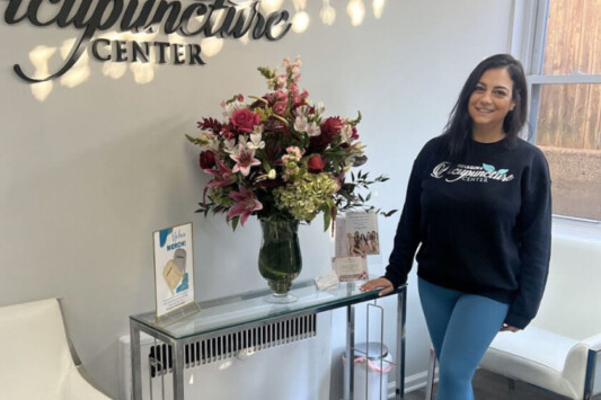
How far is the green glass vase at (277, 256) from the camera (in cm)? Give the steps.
Edges: (280, 218), (280, 295)
Real span ~ 27.4 cm
Apparent span = 295 - 218 = 77 px
Focal length ~ 770 px
Depth = focal length * real span / apparent span = 770 * 27.4 / 77 = 274.0 cm
